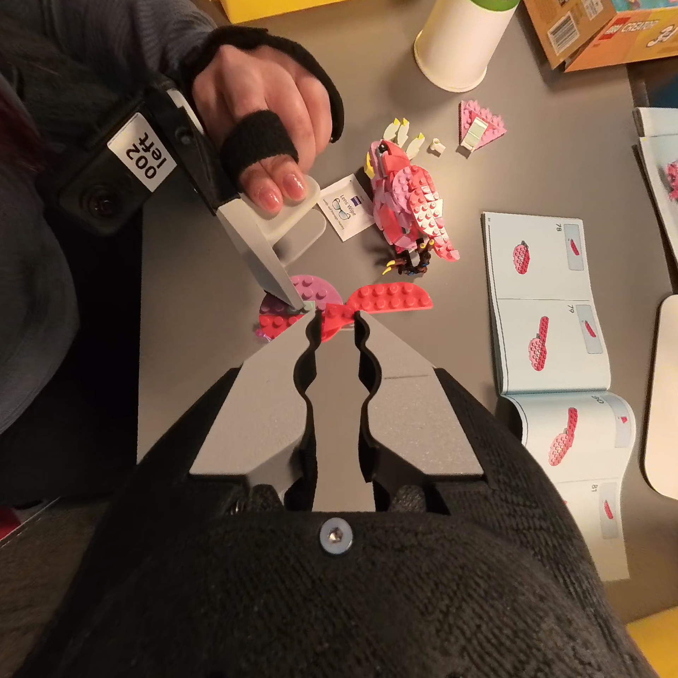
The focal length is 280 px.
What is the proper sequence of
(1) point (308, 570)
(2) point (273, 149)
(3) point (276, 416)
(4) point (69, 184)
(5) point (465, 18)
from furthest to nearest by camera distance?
(5) point (465, 18) > (4) point (69, 184) > (2) point (273, 149) > (3) point (276, 416) > (1) point (308, 570)

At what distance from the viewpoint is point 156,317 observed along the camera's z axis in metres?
0.246

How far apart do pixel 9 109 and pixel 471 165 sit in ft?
1.264

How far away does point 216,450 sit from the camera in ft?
0.227

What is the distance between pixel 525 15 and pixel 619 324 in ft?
1.316

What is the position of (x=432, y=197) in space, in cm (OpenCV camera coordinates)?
(8.2, -12.4, 25.0)

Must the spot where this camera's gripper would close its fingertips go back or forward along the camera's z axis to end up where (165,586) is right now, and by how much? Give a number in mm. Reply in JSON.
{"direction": "back", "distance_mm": 109}

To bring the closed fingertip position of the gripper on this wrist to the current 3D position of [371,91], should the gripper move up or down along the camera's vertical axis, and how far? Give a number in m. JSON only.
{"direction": "up", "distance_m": 0.256}

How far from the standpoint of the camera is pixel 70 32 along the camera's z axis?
0.209m

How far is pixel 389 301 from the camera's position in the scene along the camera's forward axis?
156 millimetres

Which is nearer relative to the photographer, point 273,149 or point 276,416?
point 276,416

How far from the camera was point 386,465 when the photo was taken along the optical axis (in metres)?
0.070

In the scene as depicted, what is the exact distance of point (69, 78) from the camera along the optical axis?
0.891 m

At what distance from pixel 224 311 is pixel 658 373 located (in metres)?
0.463

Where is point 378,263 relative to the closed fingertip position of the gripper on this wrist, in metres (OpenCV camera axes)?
(0.040, -0.062, 0.131)

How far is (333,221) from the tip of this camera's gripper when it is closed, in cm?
16.4

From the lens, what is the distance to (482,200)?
0.313 metres

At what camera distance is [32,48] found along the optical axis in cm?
87.7

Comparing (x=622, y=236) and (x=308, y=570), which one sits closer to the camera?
(x=308, y=570)

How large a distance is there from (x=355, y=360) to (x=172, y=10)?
0.950 ft

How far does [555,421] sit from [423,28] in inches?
16.86

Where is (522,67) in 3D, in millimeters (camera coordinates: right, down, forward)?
(223, -330, 346)

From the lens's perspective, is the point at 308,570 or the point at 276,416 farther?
the point at 276,416

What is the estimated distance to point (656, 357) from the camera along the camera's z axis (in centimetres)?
31.6

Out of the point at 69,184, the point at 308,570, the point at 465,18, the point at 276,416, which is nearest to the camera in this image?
the point at 308,570

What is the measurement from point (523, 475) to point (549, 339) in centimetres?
29.4

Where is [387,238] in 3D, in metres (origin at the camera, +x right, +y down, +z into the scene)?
(0.048, -0.099, 0.283)
